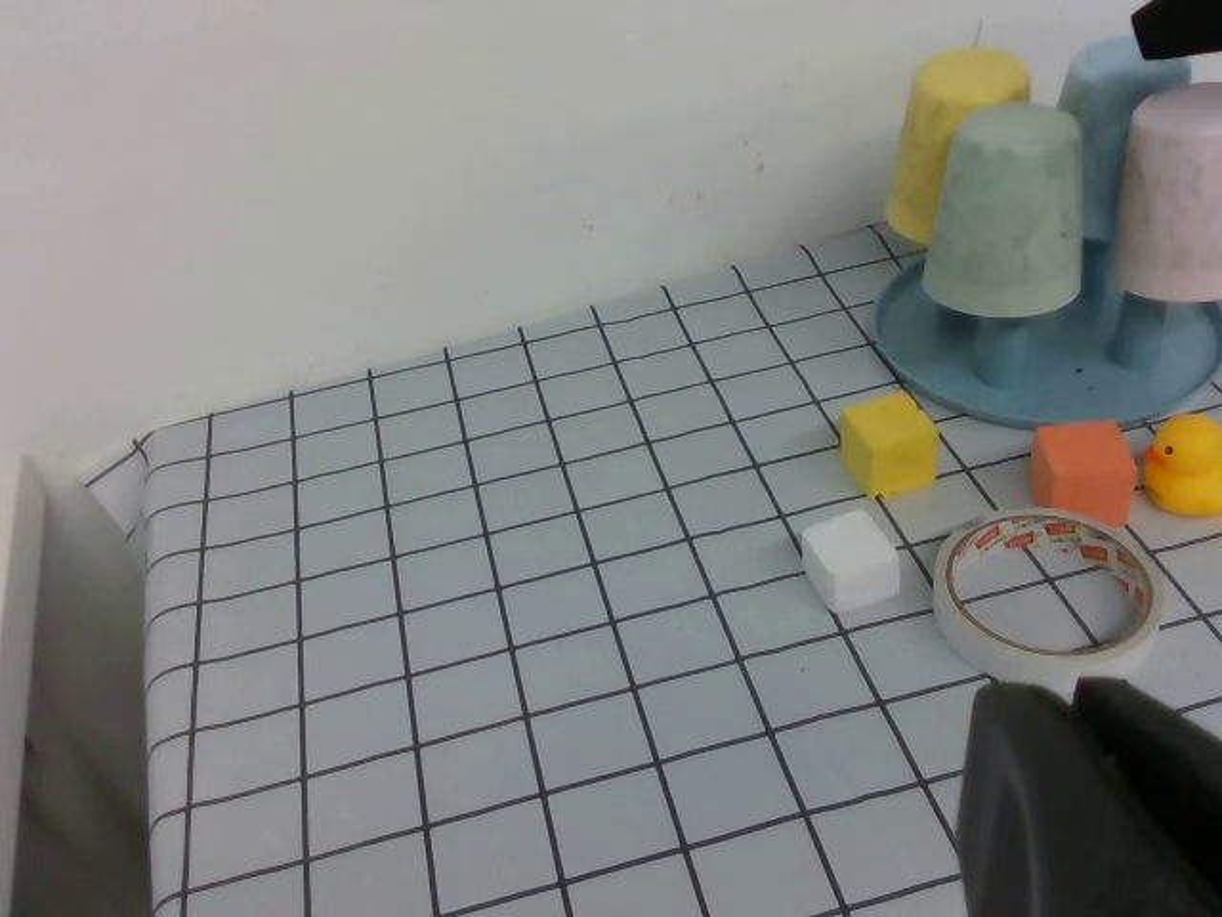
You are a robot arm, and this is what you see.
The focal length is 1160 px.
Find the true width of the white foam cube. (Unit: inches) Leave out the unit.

1.5

